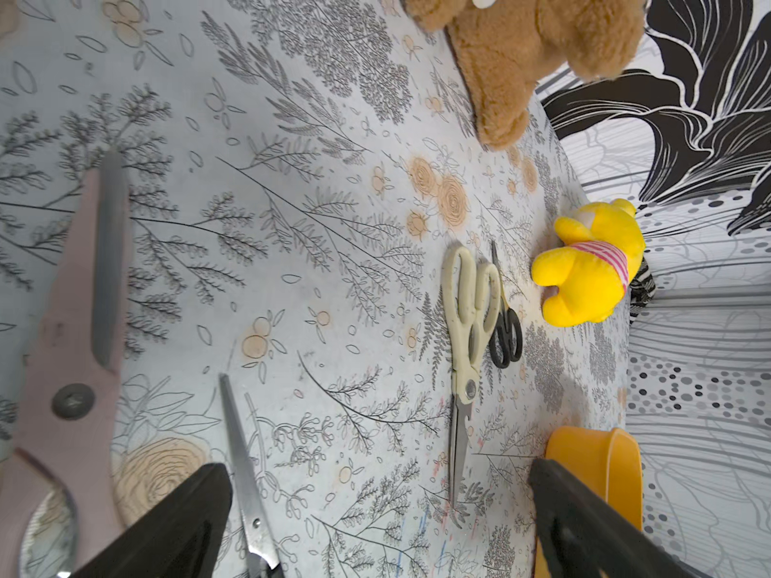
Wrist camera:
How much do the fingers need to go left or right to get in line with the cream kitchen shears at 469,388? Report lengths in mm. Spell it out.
Right eighty-one millimetres.
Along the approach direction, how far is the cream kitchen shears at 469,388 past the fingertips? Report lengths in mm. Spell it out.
One hundred forty-seven millimetres.
